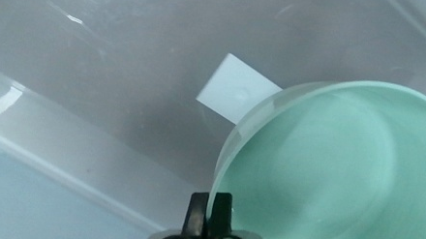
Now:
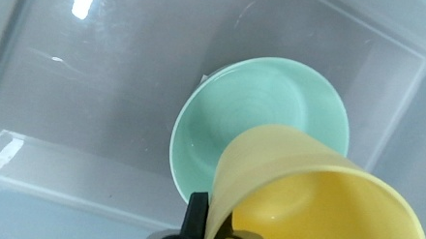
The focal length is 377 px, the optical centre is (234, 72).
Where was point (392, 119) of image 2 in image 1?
out of view
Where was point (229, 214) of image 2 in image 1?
on the gripper
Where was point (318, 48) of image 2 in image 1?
[367, 55]
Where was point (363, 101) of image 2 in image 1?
hidden
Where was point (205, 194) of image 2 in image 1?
on the gripper
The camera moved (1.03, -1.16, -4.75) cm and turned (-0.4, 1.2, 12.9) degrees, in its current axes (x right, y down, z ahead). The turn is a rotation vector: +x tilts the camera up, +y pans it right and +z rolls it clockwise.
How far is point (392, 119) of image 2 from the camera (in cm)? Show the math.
Same point in image 1: out of view, so can't triangulate
Depth ~ 30.9 cm
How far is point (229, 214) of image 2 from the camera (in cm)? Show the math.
Same point in image 1: it moves with the camera, so can't triangulate
Depth ~ 13.5 cm
